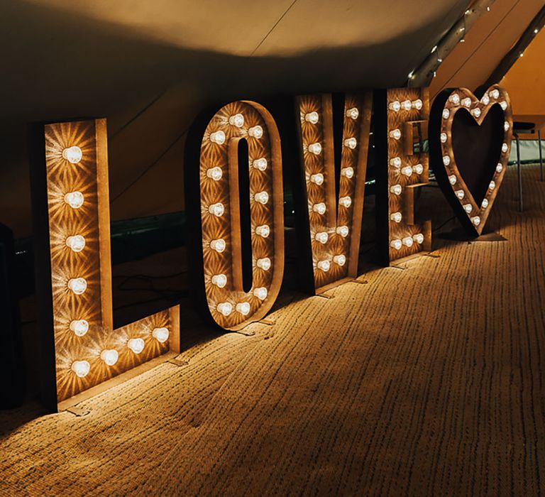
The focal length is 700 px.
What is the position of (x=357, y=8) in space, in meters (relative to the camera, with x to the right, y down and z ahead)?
(0.29, -0.81, 2.37)

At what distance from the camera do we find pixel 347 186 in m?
2.55

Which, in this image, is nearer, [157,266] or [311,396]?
[311,396]

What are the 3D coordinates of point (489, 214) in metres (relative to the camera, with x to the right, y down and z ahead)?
(1.11, -0.17, 3.60)

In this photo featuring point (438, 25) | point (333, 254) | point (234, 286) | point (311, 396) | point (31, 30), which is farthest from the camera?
point (438, 25)

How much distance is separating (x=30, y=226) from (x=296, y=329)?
3.17 feet

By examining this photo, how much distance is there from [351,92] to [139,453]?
1596 millimetres

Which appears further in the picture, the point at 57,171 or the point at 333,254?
the point at 333,254

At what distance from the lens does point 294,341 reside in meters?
2.02

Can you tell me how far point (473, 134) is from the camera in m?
3.06

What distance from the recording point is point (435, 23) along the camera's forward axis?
3037 millimetres

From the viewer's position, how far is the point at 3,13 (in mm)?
1327

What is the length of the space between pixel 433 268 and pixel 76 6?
5.76 ft

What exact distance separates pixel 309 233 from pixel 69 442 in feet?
3.73

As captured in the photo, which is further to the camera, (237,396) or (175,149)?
(175,149)

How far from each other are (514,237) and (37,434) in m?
2.34

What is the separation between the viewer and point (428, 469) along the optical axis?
137cm

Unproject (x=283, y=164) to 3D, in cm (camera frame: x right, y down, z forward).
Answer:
(5, -39, 324)

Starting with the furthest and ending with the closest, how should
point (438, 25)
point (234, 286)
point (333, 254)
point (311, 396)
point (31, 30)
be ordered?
point (438, 25), point (333, 254), point (234, 286), point (311, 396), point (31, 30)

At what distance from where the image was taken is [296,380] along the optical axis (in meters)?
1.77

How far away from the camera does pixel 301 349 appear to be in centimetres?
196

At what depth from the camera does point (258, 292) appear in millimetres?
2205

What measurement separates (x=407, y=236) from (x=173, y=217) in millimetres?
997
